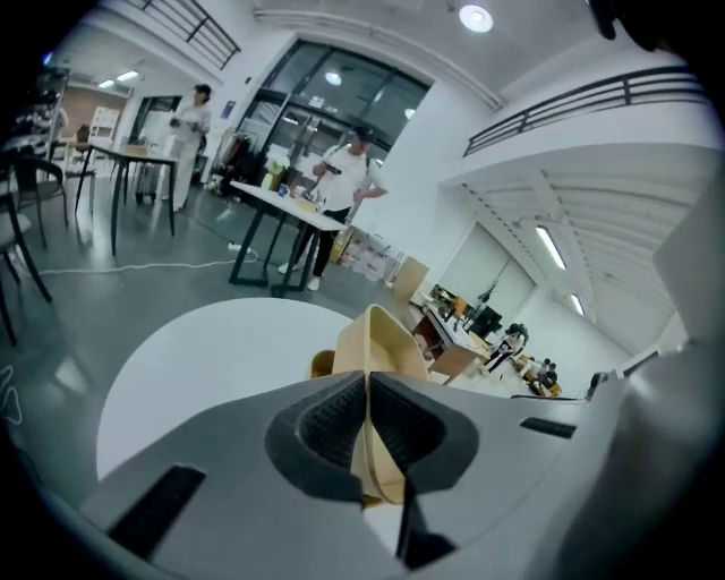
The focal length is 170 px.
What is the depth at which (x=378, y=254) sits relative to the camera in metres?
3.066

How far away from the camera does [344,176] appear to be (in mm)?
1357

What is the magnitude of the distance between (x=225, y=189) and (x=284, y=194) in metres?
3.058

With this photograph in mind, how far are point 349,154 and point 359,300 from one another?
64.20 inches

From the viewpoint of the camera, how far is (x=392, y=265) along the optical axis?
3.342 metres

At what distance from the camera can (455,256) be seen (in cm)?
368.8

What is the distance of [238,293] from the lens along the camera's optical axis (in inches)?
44.13

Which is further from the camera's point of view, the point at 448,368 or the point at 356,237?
the point at 356,237

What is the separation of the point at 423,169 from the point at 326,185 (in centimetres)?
258.1

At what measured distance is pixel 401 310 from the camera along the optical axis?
2.754 meters

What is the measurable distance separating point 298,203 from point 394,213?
251.6 cm

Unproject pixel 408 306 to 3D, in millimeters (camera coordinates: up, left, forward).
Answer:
(-381, -853, 3289)

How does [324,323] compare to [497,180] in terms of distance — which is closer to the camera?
[324,323]

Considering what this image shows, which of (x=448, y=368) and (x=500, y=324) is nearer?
(x=448, y=368)

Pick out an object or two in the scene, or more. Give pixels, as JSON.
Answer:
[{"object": "table", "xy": [205, 364]}, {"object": "tan wall", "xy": [380, 341]}]

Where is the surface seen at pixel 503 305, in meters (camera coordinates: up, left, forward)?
(-0.539, -4.085, 4.229)

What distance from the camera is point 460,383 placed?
2.034m

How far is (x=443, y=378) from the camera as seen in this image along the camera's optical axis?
5.931 feet
